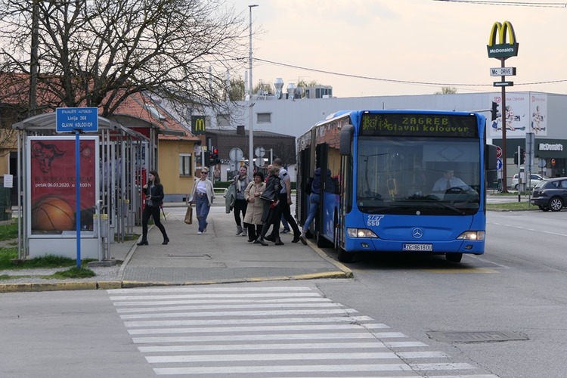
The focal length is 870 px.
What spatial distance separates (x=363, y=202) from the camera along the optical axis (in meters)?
15.4

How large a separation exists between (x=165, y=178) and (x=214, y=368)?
42574 millimetres

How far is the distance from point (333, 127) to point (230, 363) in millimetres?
10393

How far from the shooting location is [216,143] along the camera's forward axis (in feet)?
261

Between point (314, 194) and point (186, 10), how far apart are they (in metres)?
7.29

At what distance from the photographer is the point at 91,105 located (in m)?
23.2

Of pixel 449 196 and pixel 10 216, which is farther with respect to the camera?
pixel 10 216

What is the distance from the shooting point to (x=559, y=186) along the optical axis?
41.5 m

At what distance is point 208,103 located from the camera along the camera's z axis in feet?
82.5

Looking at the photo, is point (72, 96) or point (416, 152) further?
point (72, 96)

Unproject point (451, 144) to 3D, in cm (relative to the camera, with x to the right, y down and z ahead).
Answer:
(301, -80, 1559)

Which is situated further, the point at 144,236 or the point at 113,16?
the point at 113,16

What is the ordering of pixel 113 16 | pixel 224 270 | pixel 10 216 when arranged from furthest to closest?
pixel 10 216
pixel 113 16
pixel 224 270

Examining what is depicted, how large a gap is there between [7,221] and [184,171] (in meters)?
23.0

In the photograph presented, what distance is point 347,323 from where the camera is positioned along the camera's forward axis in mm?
10109

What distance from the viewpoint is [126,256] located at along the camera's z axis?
16.9 m

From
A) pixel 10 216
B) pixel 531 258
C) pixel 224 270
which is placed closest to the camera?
pixel 224 270

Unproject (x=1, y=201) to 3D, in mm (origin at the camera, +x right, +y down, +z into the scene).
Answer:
(-9305, 411, 28703)

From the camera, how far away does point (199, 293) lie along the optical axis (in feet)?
42.0

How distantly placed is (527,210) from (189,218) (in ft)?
75.8

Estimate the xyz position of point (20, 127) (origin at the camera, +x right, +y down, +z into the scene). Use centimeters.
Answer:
(-476, -112, 1578)

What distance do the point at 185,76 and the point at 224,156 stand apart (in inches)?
2201

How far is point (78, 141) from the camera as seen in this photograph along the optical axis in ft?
47.7
